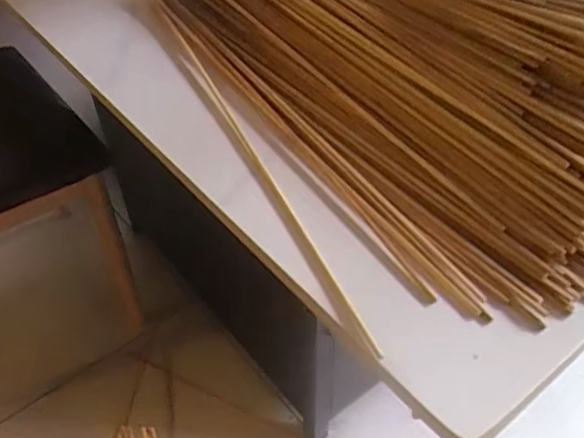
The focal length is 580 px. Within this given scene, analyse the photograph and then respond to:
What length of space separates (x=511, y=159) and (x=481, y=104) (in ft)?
0.143

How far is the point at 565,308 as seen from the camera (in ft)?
0.882

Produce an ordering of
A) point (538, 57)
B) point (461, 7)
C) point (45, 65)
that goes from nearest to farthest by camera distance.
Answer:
point (538, 57) < point (461, 7) < point (45, 65)

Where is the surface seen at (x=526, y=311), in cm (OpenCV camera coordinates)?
(10.7, 4.2, 26.5)

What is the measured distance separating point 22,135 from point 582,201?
0.952 m

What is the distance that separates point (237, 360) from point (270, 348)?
0.173 metres

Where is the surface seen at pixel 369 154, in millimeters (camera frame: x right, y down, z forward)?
(45, -38, 340)

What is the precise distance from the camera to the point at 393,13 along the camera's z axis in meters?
0.394

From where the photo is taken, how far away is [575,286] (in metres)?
0.274

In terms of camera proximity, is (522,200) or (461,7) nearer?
(522,200)

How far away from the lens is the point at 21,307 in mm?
1109

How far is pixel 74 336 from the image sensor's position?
112.1 cm

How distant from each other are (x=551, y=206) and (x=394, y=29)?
0.166m

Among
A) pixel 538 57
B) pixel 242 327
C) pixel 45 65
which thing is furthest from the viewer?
pixel 242 327

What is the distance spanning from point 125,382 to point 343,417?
39.5cm

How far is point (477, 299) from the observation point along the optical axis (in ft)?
0.895

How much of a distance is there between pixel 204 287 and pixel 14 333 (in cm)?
38.0

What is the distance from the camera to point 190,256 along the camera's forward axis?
4.053 ft

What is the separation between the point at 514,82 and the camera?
1.063ft

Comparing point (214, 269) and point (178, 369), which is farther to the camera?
point (214, 269)

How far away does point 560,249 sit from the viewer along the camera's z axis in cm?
27.8

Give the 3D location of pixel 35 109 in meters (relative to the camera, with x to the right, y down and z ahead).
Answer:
(-0.443, -0.189, 0.991)
